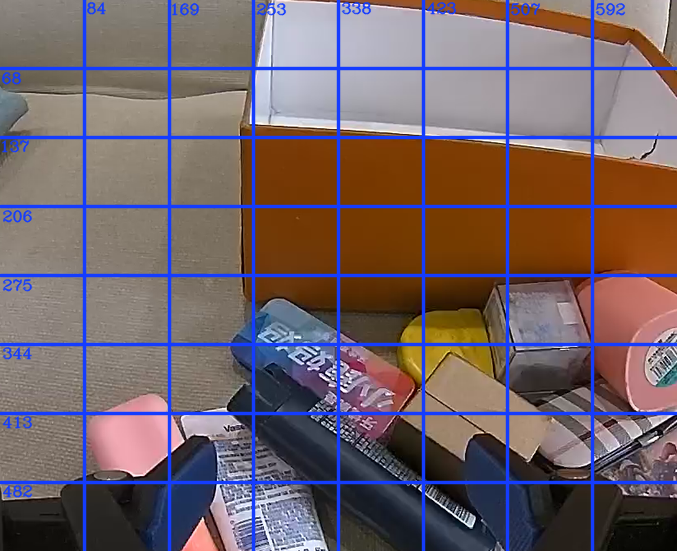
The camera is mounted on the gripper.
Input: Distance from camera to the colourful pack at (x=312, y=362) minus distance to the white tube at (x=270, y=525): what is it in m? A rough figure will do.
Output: I'd say 0.04 metres.
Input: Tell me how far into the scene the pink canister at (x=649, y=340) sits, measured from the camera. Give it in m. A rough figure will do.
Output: Close to 0.27 metres.
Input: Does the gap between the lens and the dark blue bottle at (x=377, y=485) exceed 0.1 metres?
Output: yep
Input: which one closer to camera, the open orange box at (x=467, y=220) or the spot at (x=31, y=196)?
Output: The open orange box at (x=467, y=220), I think.
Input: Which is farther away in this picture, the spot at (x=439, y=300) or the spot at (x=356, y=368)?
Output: the spot at (x=439, y=300)
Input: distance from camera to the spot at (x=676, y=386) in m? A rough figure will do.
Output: Somewhere near 0.28 metres.
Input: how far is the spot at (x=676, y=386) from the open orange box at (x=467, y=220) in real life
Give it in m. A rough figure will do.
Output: The distance is about 0.14 metres.
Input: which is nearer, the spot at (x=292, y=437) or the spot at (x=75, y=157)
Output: The spot at (x=292, y=437), I think.
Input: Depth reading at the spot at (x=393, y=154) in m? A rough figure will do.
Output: 0.28 metres or so.
